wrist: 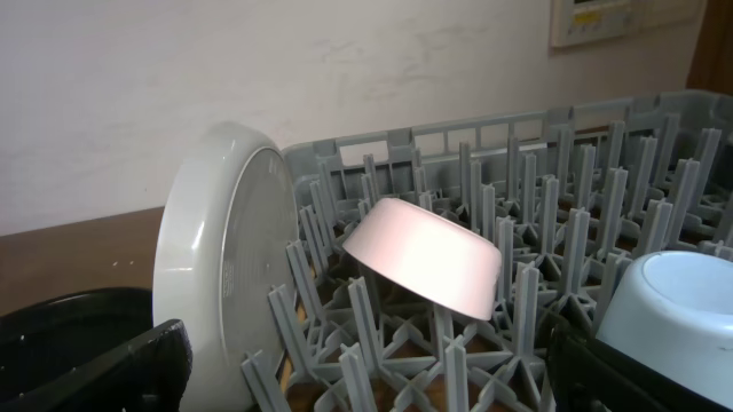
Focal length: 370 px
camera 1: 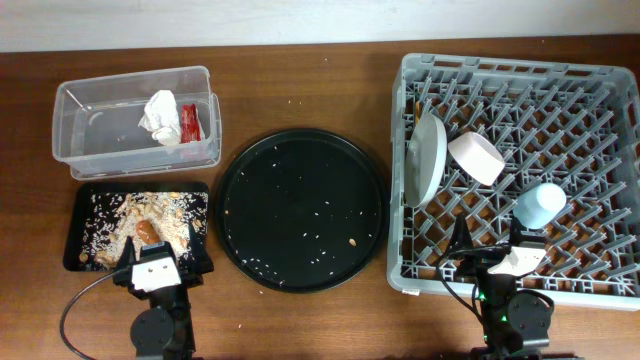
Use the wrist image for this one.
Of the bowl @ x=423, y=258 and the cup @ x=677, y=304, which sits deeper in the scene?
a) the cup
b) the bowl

b) the bowl

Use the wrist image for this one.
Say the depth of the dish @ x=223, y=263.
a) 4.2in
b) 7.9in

b) 7.9in

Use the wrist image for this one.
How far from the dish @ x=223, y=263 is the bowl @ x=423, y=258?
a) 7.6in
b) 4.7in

b) 4.7in

